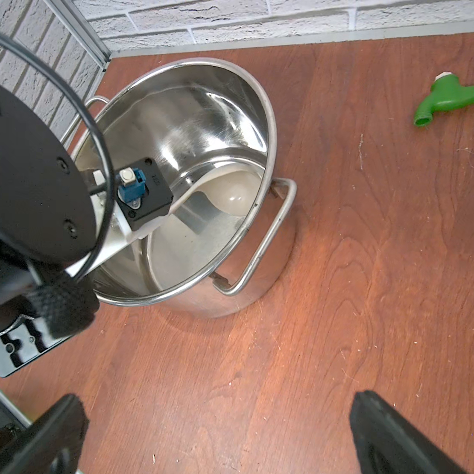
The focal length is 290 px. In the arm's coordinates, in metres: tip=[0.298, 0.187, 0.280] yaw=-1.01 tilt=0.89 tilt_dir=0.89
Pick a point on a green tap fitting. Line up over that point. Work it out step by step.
Green tap fitting: pixel (462, 97)
Going straight down, the gripper lands at: (309, 378)
Offset right in the image ≈ 0.209 m
Offset up in the image ≈ 0.299 m
Image right, in the arm's axes = (cos(yaw), sin(yaw)) = (cos(-1.01), sin(-1.01)) = (0.532, -0.847)
Image up, in the arm's axes = (-sin(yaw), cos(yaw)) = (0.847, 0.532)
Move = offset right × image right + offset up × image up = 0.209 × (0.532, -0.847) + 0.299 × (0.847, 0.532) = (0.364, -0.018) m
Goal = tip + move = (0.298, 0.187) + (0.364, -0.018) = (0.662, 0.169) m
Length of the move = √(0.364² + (-0.018)²) = 0.364 m
Lined up before moving (within 0.02 m)? 0.364 ≥ 0.02, so no
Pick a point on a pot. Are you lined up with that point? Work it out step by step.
Pot: pixel (201, 110)
Going straight down, the gripper lands at: (309, 378)
Offset right in the image ≈ -0.108 m
Offset up in the image ≈ 0.326 m
Image right, in the arm's axes = (cos(yaw), sin(yaw)) = (cos(-1.01), sin(-1.01)) = (0.532, -0.847)
Image up, in the arm's axes = (-sin(yaw), cos(yaw)) = (0.847, 0.532)
Move = offset right × image right + offset up × image up = -0.108 × (0.532, -0.847) + 0.326 × (0.847, 0.532) = (0.219, 0.265) m
Goal = tip + move = (0.298, 0.187) + (0.219, 0.265) = (0.517, 0.452) m
Length of the move = √(0.219² + 0.265²) = 0.344 m
Lined up (within 0.02 m)? 0.344 ≥ 0.02, so no
